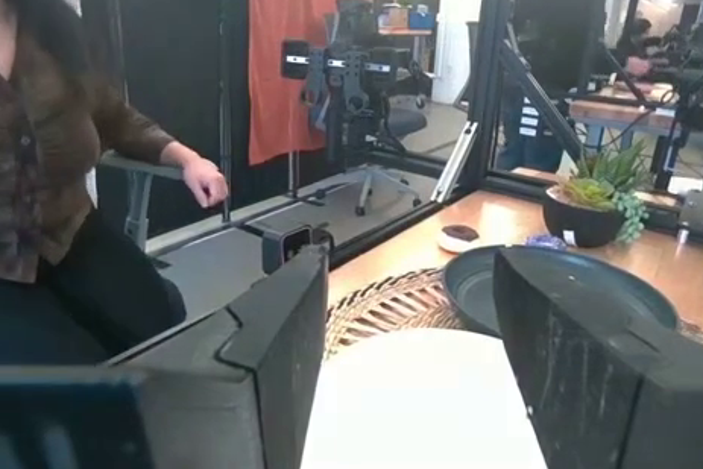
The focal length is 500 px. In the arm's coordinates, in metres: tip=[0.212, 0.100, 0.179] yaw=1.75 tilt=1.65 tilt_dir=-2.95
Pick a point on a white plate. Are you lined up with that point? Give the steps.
White plate: at (422, 398)
Going straight down, the gripper lands: below the picture
Error right in the picture ≈ 0.048 m
Error up in the picture ≈ 0.188 m
Picture right, in the arm's axes = (cos(yaw), sin(yaw)) = (cos(1.75), sin(1.75)) = (-0.178, 0.984)
Picture up, in the arm's axes = (-sin(yaw), cos(yaw)) = (-0.984, -0.178)
Move = error right × picture right + error up × picture up = 0.048 × (-0.178, 0.984) + 0.188 × (-0.984, -0.178) = (-0.194, 0.014) m
New position = tip + move = (0.212, 0.100) + (-0.194, 0.014) = (0.018, 0.114) m
Distance to move = √((-0.194)² + 0.014²) = 0.195 m
Lined up (within 0.02 m)? 0.195 ≥ 0.02, so no
